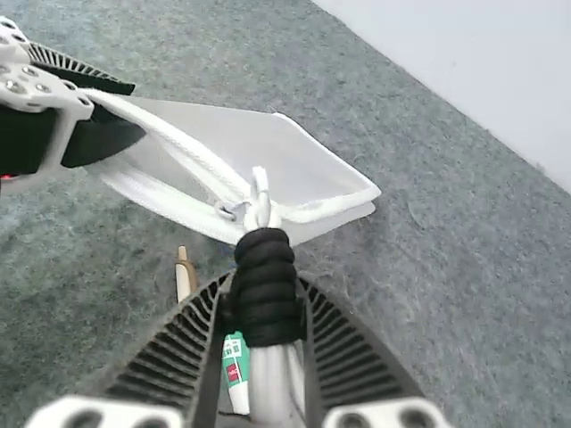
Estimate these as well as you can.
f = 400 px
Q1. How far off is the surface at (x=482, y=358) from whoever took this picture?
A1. approximately 29.3 centimetres

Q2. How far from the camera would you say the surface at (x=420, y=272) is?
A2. approximately 32.2 centimetres

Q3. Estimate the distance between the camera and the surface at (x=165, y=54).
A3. approximately 41.0 centimetres

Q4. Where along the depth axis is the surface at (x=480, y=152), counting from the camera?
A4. approximately 44.0 centimetres

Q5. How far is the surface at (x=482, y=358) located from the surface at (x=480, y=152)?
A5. approximately 23.6 centimetres

